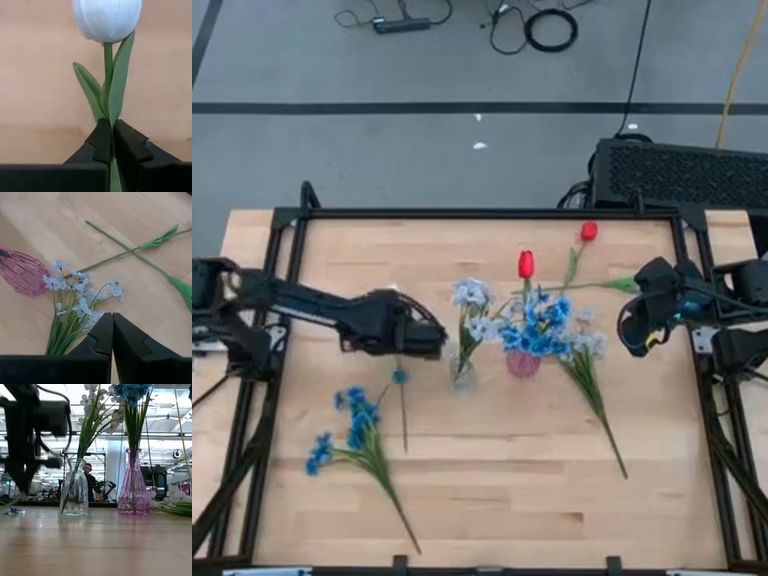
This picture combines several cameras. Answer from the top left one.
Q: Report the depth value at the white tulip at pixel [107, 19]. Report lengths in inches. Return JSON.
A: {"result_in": 3.2}
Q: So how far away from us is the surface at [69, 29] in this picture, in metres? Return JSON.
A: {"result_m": 0.171}
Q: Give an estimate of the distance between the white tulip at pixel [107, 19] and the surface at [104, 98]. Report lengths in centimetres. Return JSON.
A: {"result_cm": 4.5}
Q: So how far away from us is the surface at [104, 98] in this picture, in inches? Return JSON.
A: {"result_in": 4.2}
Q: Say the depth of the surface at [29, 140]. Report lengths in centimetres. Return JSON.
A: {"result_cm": 16.2}
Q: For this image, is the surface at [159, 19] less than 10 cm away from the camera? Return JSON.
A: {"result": false}
